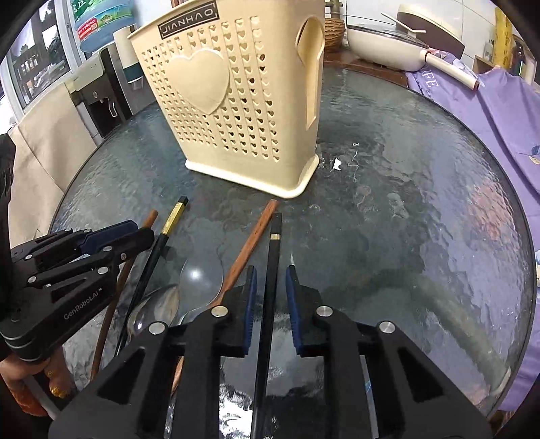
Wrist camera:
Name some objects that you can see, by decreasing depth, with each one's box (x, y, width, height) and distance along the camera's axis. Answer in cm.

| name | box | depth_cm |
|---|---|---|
| metal spoon | [127, 253, 96, 84] | 13.9 |
| black chopstick | [250, 213, 32, 226] | 10.2 |
| cream plastic utensil basket | [129, 0, 195, 198] | 10.2 |

